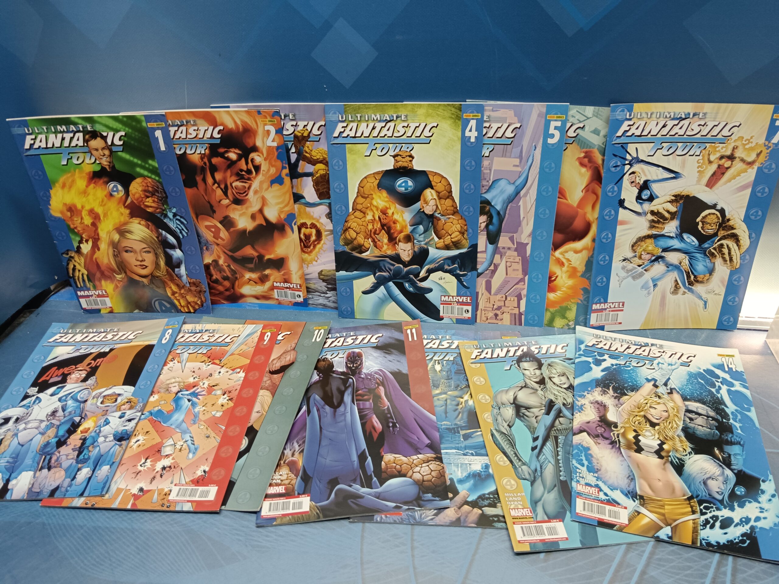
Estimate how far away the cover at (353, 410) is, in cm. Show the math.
Edges: (349, 326), (349, 516)
True span ≈ 20.0 cm
Span in pixels = 516 − 326 = 190 px
Focal length ≈ 580 px
Depth = focal length × true span ÷ span in pixels = 580 × 20.0 ÷ 190 = 61.1 cm
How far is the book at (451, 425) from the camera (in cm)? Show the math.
Edges: (439, 329), (439, 524)
True span ≈ 20.2 cm
Span in pixels = 524 − 329 = 195 px
Depth = focal length × true span ÷ span in pixels = 580 × 20.2 ÷ 195 = 60.1 cm
